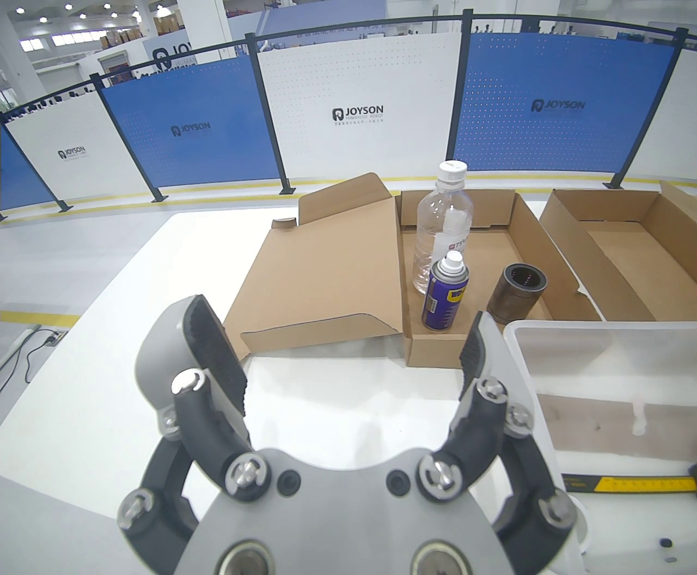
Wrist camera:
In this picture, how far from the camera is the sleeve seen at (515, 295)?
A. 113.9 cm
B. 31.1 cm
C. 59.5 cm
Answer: B
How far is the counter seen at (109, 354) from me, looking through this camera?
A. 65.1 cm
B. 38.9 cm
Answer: B
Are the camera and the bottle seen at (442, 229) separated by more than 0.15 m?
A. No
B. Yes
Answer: B
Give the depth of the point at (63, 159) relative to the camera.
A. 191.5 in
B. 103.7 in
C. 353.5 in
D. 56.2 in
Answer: B
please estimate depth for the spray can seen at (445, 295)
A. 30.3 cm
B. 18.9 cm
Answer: A
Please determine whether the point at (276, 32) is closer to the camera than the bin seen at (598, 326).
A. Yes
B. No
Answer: B
